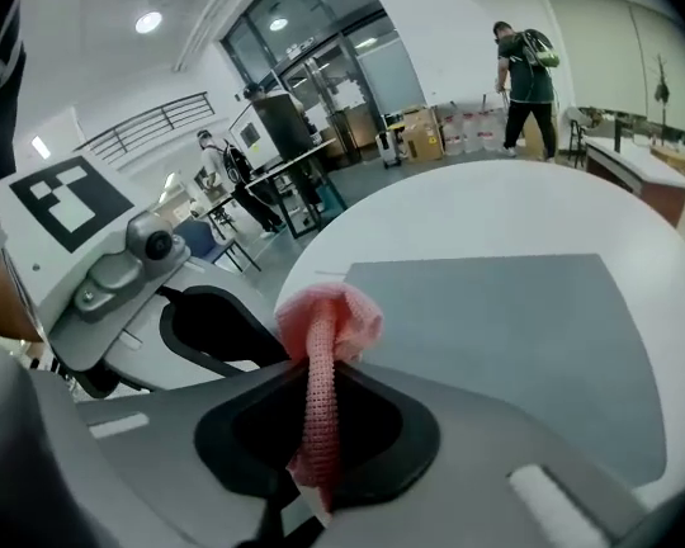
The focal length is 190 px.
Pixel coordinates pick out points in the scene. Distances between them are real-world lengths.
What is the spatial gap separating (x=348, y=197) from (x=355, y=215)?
8.168 feet

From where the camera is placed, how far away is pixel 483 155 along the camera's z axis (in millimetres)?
2078

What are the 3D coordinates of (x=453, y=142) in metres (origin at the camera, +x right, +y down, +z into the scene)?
(1.718, -1.924, 2.350)

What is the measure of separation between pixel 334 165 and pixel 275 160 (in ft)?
11.44

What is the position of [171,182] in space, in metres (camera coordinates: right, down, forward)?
(-5.594, -3.036, 4.486)

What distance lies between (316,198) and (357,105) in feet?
8.79

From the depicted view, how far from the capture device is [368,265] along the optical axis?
0.601 ft

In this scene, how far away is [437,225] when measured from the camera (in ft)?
0.69

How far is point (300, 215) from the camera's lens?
2634mm

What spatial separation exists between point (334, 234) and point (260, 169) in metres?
1.57

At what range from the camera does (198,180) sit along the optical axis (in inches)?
255.53

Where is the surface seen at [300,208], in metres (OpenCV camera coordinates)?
(-0.646, -1.010, 2.801)

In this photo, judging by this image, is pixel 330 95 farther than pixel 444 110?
Yes

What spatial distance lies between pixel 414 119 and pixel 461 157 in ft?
3.13

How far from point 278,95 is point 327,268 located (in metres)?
1.66

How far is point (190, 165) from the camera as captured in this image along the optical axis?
181.40 inches

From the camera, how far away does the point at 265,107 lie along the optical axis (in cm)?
102.3

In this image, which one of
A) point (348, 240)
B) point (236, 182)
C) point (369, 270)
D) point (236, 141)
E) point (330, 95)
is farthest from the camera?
point (330, 95)

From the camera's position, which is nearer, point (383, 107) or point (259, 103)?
point (259, 103)

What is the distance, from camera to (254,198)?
2.17 metres

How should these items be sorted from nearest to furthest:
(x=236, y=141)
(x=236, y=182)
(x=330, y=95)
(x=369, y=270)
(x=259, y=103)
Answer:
(x=369, y=270) < (x=259, y=103) < (x=236, y=141) < (x=236, y=182) < (x=330, y=95)

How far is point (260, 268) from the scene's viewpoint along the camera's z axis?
1.98m
